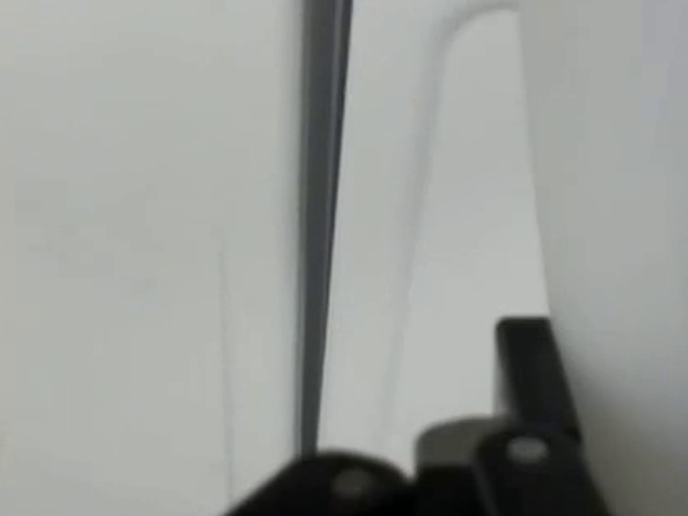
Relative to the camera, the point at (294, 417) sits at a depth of fifty-six centimetres.
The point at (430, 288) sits forty-seven centimetres from the camera.
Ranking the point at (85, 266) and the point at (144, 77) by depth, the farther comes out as the point at (85, 266).
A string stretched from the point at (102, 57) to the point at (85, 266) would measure twelve centimetres.
